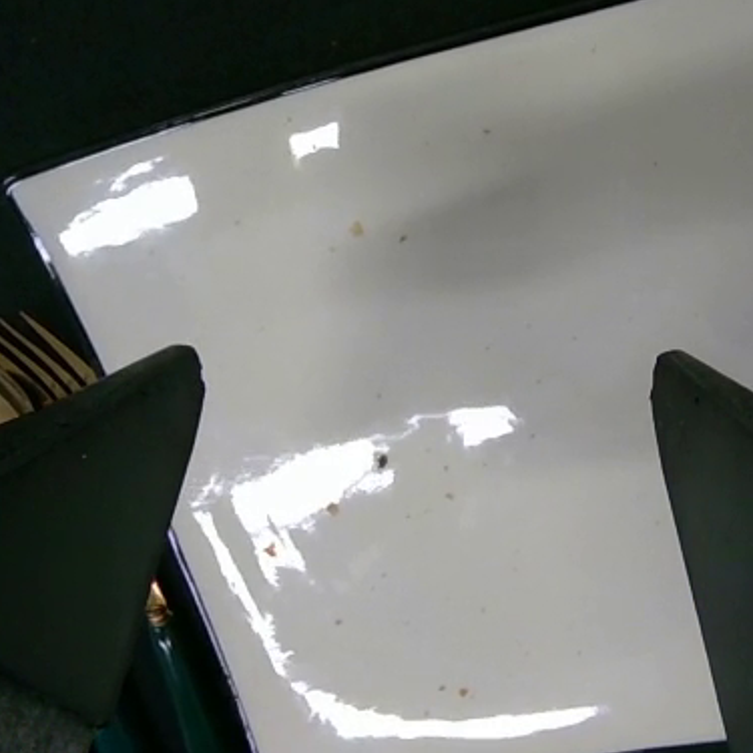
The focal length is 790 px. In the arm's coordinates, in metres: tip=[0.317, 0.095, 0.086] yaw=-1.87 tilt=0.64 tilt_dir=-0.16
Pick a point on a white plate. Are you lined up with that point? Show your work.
White plate: pixel (428, 264)
Spot straight below the gripper: (455, 289)
Offset right in the picture ≈ -0.007 m
Offset up in the picture ≈ 0.007 m
Picture right, in the arm's axes = (cos(yaw), sin(yaw)) = (cos(-1.87), sin(-1.87)) = (-0.295, -0.956)
Picture up, in the arm's axes = (-sin(yaw), cos(yaw)) = (0.956, -0.295)
Move = offset right · picture right + offset up · picture up = -0.007 · (-0.295, -0.956) + 0.007 · (0.956, -0.295) = (0.009, 0.005) m
New position = tip + move = (0.317, 0.095) + (0.009, 0.005) = (0.326, 0.100) m
Distance to move = √(0.009² + 0.005²) = 0.010 m
Lined up (within 0.02 m)? 0.010 < 0.02, so yes
